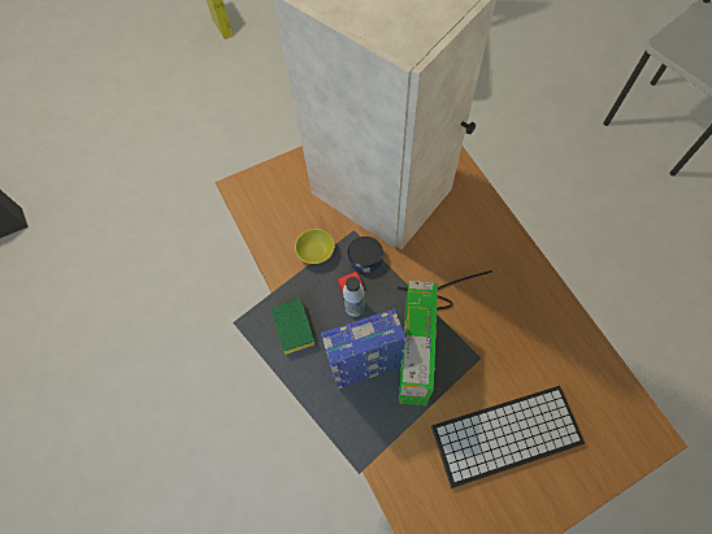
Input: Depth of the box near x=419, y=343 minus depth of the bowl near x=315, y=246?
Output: Depth difference is -28.2 centimeters.
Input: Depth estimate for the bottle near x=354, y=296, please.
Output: Its depth is about 113.0 centimeters.
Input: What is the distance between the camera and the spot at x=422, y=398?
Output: About 106.5 centimeters.
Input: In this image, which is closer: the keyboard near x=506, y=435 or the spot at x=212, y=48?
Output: The keyboard near x=506, y=435 is closest.
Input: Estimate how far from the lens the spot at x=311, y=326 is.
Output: It's about 122.2 centimeters away.
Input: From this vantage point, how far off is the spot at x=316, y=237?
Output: 131.0 centimeters from the camera.
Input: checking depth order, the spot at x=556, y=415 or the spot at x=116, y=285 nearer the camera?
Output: Looks like the spot at x=556, y=415.
